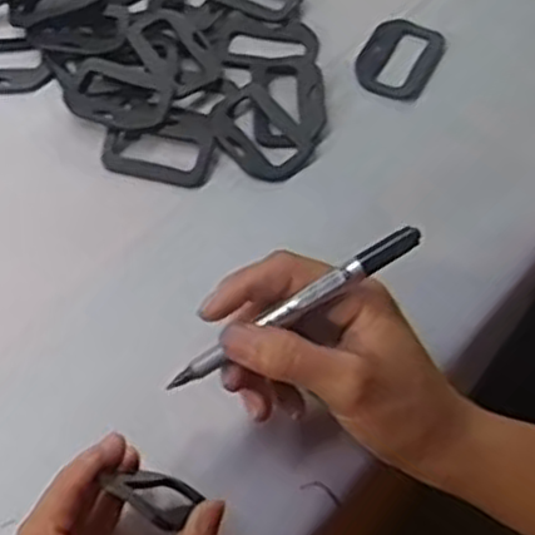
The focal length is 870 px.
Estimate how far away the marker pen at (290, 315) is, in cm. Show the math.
Edge pixels: (165, 387), (419, 230)
Physical span across the line of sight ≈ 12.6 cm
Span in pixels = √((419 - 165)² + (387 - 230)²) = 299 px
Distance = focal length × physical span / span in pixels = 870 × 12.6 / 299 = 36.7 cm
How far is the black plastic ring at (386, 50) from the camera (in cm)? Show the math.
Edge pixels: (419, 25), (377, 95)
Physical span across the line of sight ≈ 5.0 cm
Span in pixels = √((419 - 377)² + (95 - 25)²) = 82 px
Distance = focal length × physical span / span in pixels = 870 × 5.0 / 82 = 53.0 cm
